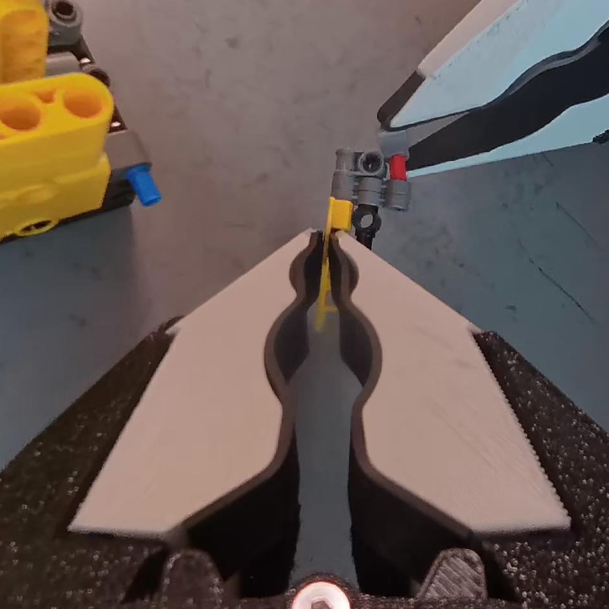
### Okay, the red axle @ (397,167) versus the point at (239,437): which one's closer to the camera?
the point at (239,437)

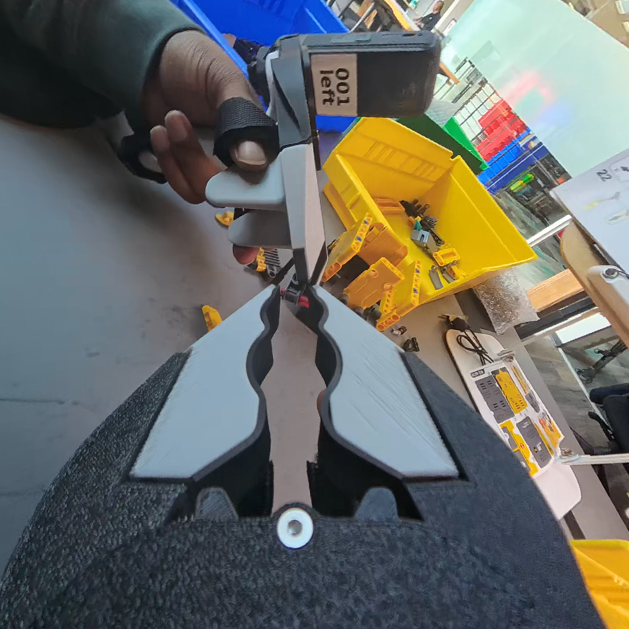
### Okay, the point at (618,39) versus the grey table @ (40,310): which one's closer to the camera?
the grey table @ (40,310)

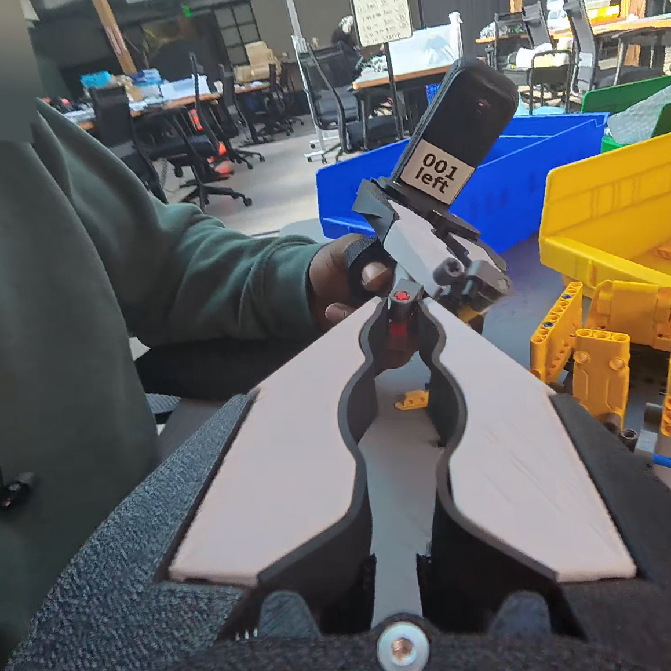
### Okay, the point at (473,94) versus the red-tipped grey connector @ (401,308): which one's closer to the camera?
the red-tipped grey connector @ (401,308)

